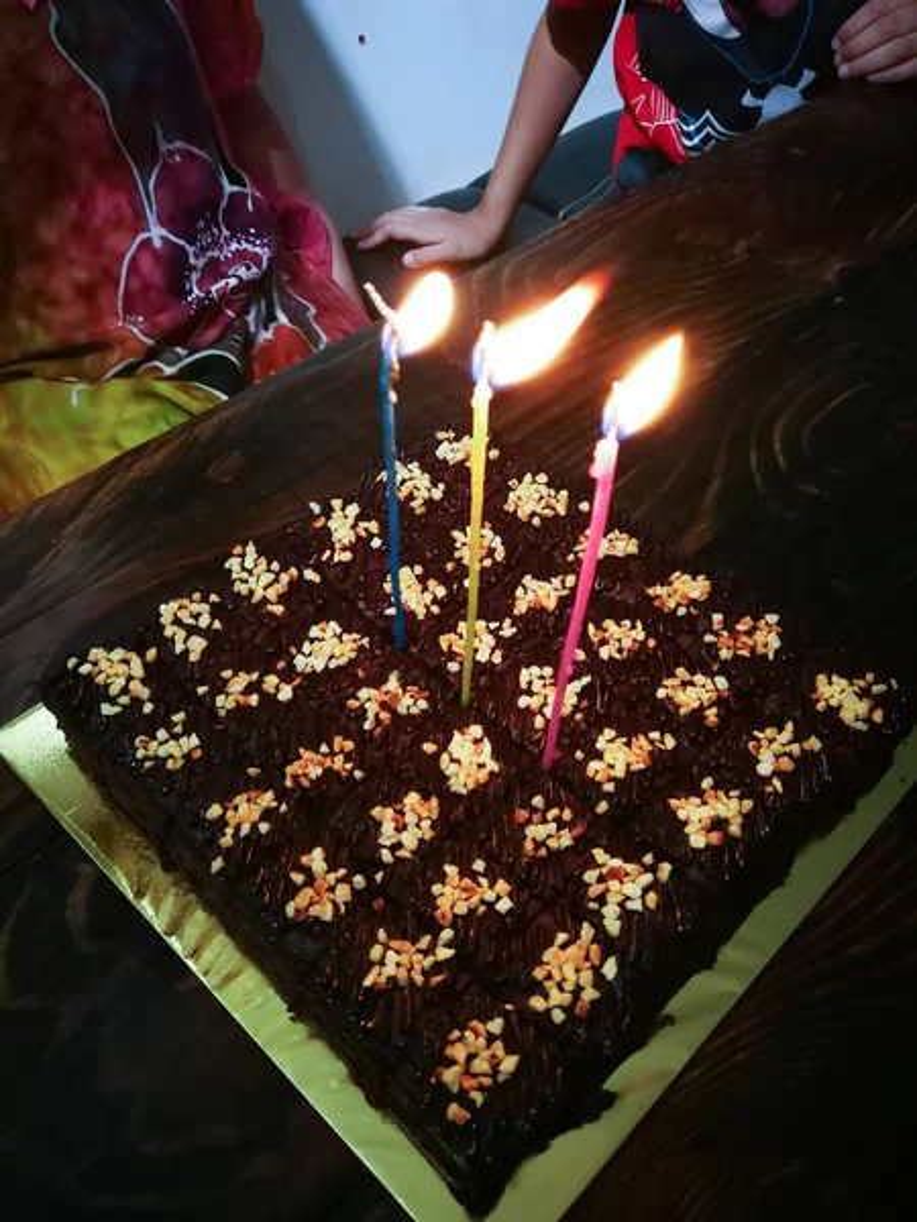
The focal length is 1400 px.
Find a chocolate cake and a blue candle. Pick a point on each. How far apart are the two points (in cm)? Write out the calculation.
Chocolate cake: pixel (459, 805), depth ≈ 47.9 cm
Blue candle: pixel (398, 345), depth ≈ 46.7 cm
Offset across the image ≈ 15.7 cm
Depth offset = 47.9 − 46.7 = 1.2 cm
Straight-line distance = √(offset across the image² + depth offset²) = √(15.7² + 1.2²) = 15.7 cm
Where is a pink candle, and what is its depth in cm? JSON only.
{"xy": [604, 471], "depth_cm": 40.8}
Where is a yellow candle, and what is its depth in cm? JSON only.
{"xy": [475, 497], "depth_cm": 46.3}
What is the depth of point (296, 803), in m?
0.480
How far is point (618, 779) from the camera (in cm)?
48.4
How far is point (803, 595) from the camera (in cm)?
57.8
